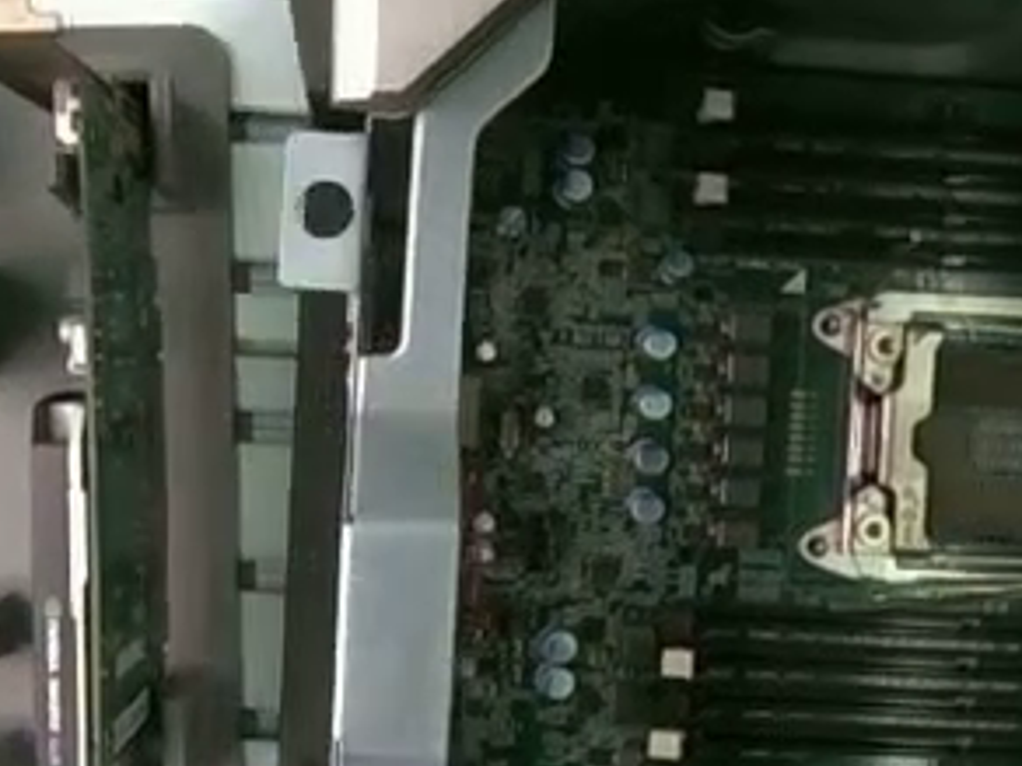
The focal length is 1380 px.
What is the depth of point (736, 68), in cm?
34.5
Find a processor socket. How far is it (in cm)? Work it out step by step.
Position in the image: (1009, 417)
Opposite edges: (997, 583), (1011, 297)
Size in pixels = sqrt((1011 - 997)^2 + (583 - 297)^2) = 286 px
Actual size ≈ 7.3 cm
Depth = focal length * actual size / size in pixels = 1380 * 7.3 / 286 = 35.2 cm
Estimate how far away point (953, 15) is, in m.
0.294
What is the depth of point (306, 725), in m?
0.352
